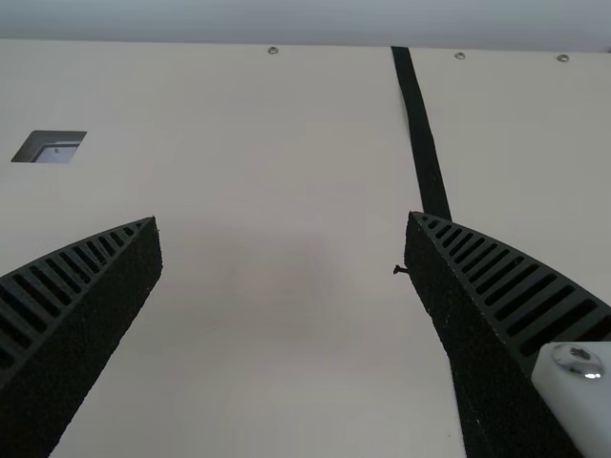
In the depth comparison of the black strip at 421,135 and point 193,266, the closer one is point 193,266.
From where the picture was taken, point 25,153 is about 38 cm away.
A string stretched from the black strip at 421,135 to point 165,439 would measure 36 cm.
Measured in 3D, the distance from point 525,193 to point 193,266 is 31 cm.
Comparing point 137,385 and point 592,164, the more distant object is point 592,164.
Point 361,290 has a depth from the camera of 29 cm.
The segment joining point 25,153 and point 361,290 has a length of 37 cm.
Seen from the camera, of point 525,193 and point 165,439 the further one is point 525,193.
